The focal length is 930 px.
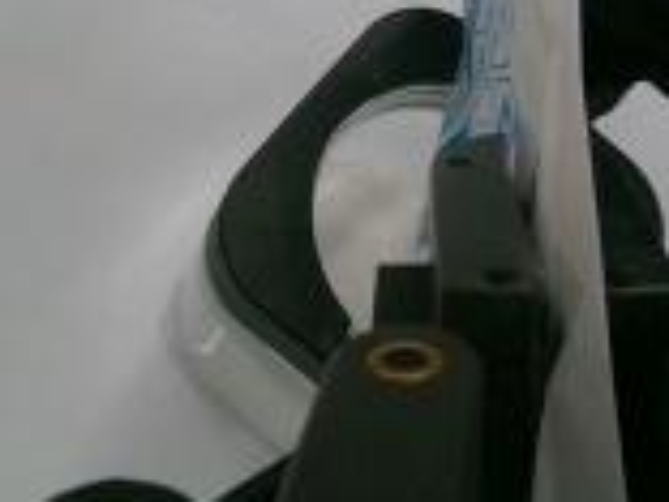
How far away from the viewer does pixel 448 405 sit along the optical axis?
0.070 m

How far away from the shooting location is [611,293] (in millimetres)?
87

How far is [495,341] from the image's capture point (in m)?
0.084

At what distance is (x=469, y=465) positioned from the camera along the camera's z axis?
6.4 centimetres

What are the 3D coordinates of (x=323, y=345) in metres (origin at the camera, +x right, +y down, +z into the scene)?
(-0.001, 0.015, 0.156)

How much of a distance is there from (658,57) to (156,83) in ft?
0.433

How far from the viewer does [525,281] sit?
8.5cm

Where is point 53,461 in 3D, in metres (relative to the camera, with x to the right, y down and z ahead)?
(-0.062, 0.047, 0.217)

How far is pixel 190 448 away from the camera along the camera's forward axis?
0.742 ft

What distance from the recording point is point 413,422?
69 mm

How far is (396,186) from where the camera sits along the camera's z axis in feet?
0.849

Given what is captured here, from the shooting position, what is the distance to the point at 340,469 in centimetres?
6.5

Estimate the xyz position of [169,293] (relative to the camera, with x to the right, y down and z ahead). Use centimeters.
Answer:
(-4.0, 1.0, 23.5)
